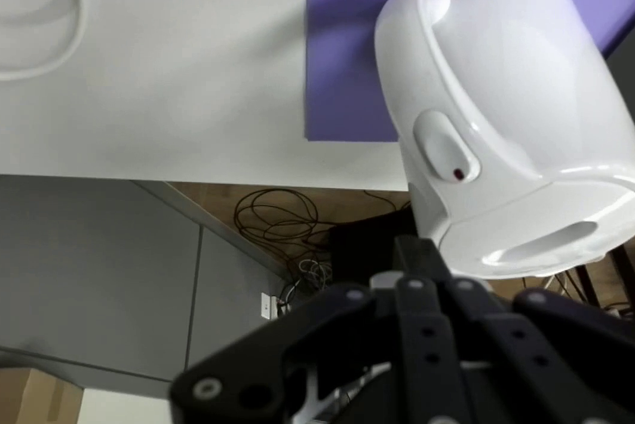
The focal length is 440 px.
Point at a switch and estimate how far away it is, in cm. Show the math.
Position in the image: (445, 147)
Opposite edges: (419, 115), (466, 182)
Size in pixels = √((466 − 419)² + (182 − 115)²) = 82 px
Real size ≈ 3.6 cm
Distance from the camera = focal length × real size ÷ size in pixels = 440 × 3.6 ÷ 82 = 19.3 cm
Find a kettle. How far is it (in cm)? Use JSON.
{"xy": [551, 89], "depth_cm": 21.0}
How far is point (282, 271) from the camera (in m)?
2.37
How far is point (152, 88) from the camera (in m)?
0.36
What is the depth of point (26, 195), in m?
1.13
